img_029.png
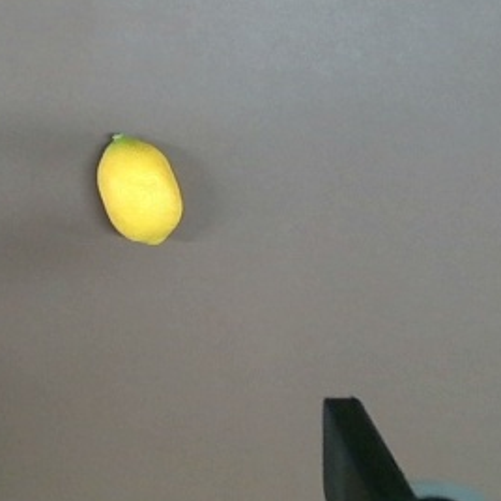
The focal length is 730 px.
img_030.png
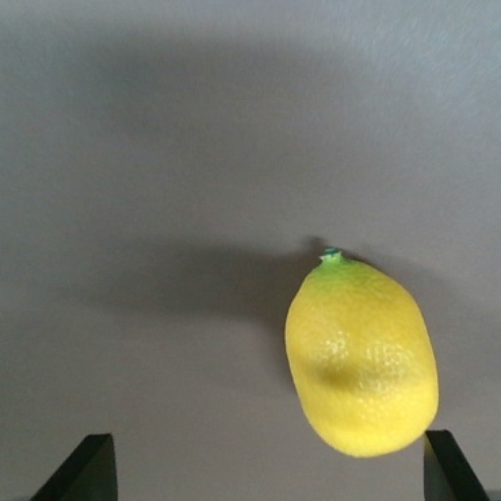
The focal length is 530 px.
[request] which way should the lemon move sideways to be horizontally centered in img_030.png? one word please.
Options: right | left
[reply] left
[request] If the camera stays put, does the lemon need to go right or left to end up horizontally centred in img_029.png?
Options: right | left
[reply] right
